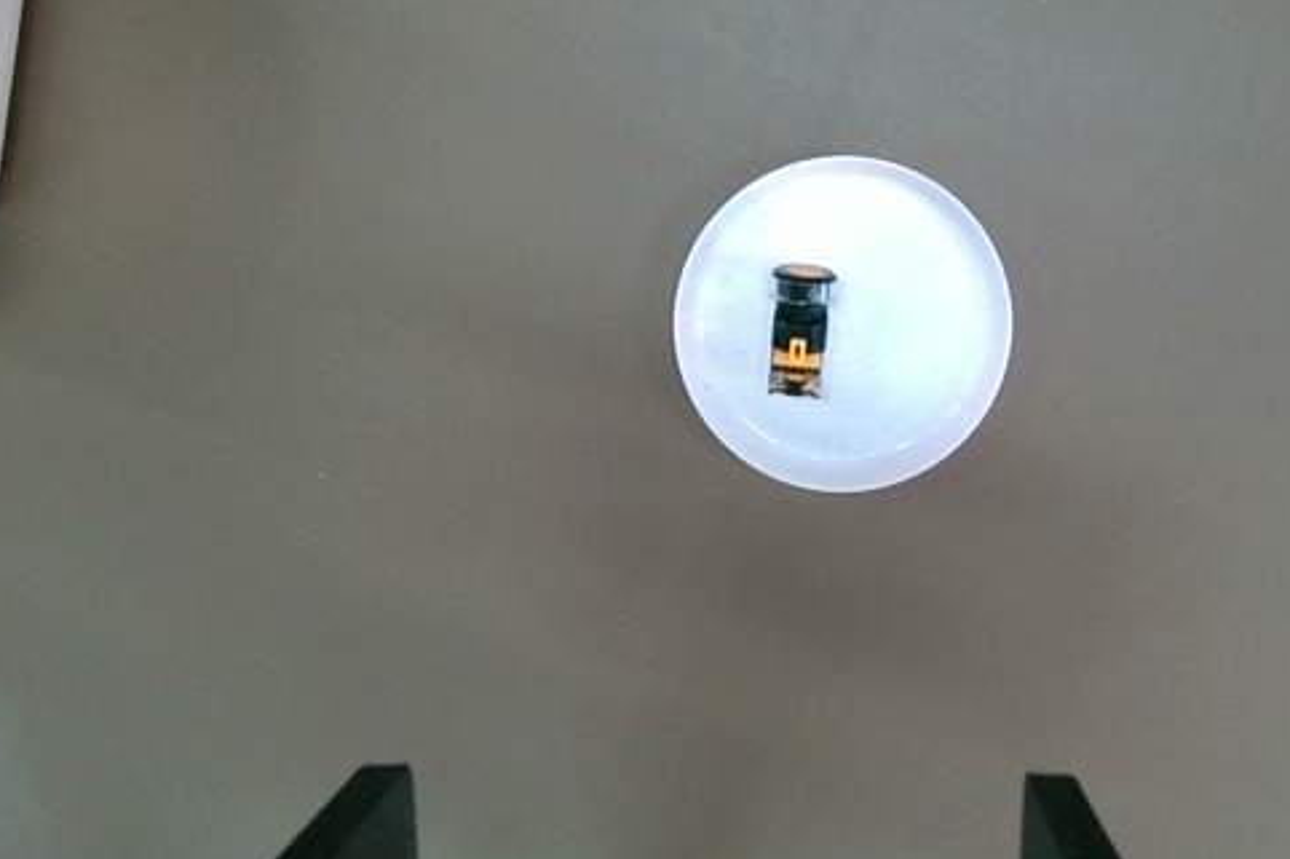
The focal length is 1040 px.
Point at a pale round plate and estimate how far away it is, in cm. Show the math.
Position in the image: (916, 335)
Edge pixels: (675, 325), (1010, 325)
Span in the image = 1010 - 675 = 335 px
Physical span ≈ 18.5 cm
Distance from the camera = focal length × physical span / span in the image = 1040 × 18.5 / 335 = 57.4 cm
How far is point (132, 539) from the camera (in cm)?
63.6
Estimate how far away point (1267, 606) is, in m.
0.61
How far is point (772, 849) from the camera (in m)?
0.67
